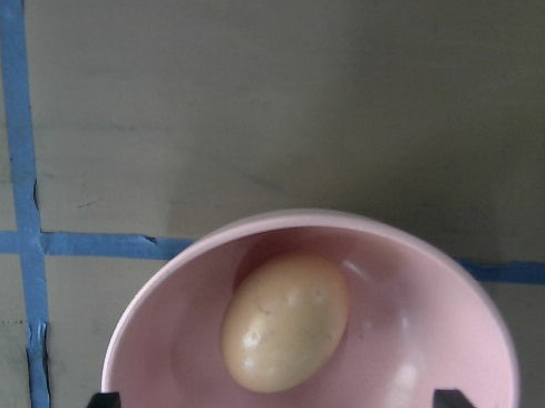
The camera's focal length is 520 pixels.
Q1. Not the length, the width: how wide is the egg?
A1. 4.2 cm

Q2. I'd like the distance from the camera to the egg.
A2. 18.4 cm

